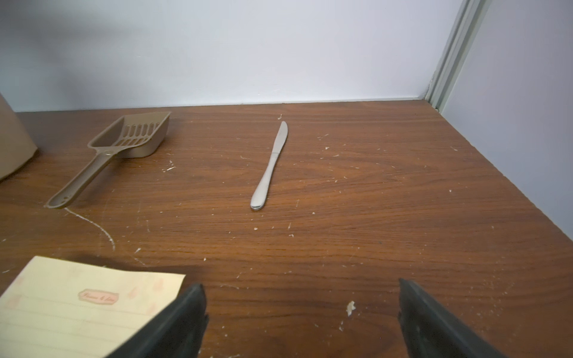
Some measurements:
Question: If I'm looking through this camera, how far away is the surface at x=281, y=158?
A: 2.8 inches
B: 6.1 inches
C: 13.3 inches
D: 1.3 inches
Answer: C

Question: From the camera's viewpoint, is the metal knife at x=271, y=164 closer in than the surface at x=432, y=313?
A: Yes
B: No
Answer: B

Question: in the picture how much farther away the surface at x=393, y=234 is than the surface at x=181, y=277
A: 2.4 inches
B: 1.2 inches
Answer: B

